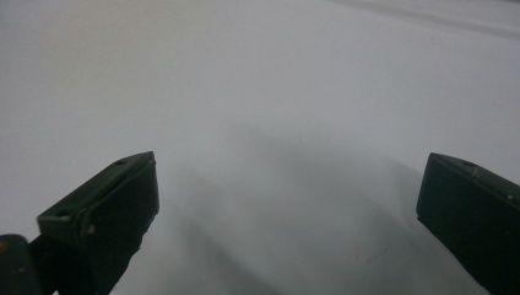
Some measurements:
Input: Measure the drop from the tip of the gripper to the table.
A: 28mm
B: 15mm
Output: B
